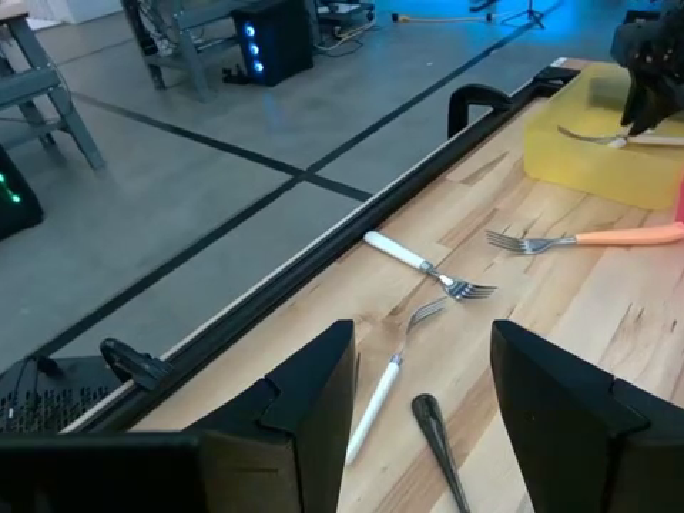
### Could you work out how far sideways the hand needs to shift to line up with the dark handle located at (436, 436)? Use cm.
right 3 centimeters

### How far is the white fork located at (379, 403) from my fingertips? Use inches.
11 inches

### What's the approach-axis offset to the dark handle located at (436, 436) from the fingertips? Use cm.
17 centimeters

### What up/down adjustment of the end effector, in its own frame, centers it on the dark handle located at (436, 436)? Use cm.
down 18 centimeters

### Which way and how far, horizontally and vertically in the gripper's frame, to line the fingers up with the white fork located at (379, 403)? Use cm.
left 1 centimeter, down 17 centimeters

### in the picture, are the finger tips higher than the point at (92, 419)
yes

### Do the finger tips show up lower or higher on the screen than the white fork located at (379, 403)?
higher

